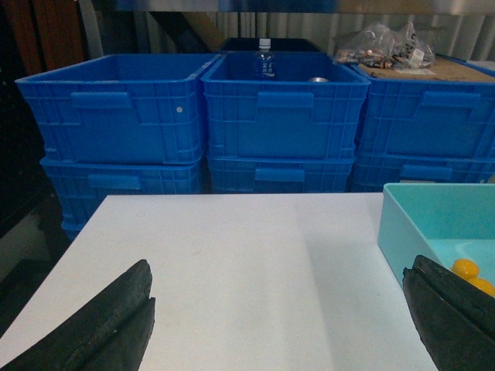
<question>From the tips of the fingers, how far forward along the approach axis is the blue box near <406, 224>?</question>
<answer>roughly 238 millimeters</answer>
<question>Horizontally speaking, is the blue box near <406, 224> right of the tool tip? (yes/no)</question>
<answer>yes</answer>
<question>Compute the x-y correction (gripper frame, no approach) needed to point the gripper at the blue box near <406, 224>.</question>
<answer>right 182 millimeters, then down 162 millimeters</answer>
